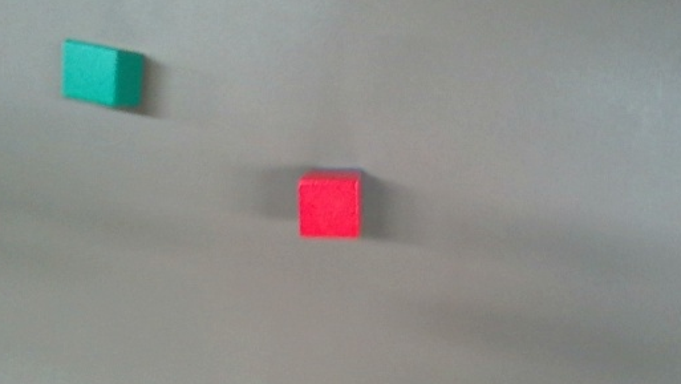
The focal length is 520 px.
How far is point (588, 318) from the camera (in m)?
0.531
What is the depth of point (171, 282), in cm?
55.1
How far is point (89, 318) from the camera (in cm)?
56.9
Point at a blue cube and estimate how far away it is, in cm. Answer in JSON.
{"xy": [102, 75], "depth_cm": 44.3}
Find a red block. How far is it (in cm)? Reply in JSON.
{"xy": [329, 193], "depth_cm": 41.9}
